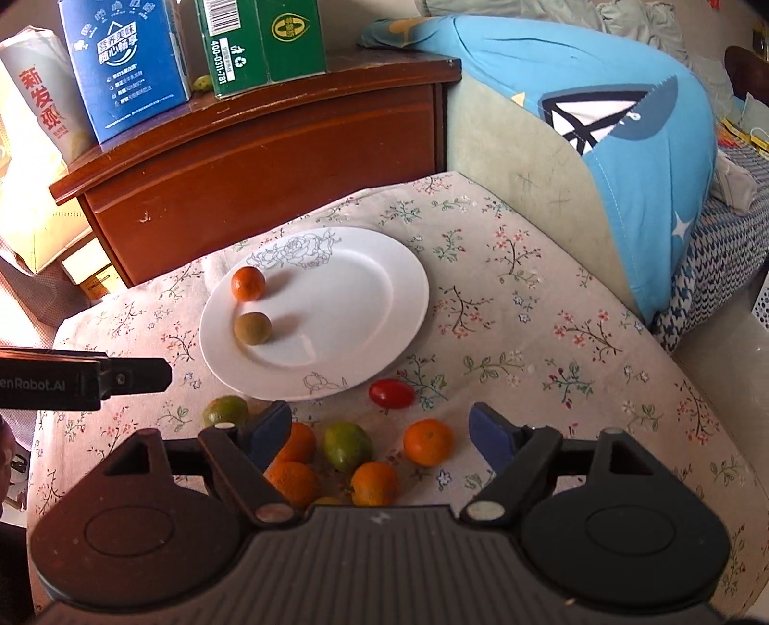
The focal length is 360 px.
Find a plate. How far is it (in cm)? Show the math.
Location: (345, 298)
Endpoints: (202, 351), (426, 276)
Apparent size = √((426 - 202)² + (351 - 276)²) = 236 px
Physical size ≈ 20.1 cm
Depth = focal length × physical size / apparent size = 360 × 20.1 / 236 = 30.7 cm
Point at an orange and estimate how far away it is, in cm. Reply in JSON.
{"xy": [428, 441], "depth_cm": 19.9}
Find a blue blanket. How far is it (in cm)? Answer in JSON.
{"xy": [628, 107], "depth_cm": 17.9}
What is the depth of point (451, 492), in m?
0.20
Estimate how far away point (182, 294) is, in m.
0.35
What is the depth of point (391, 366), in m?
0.26
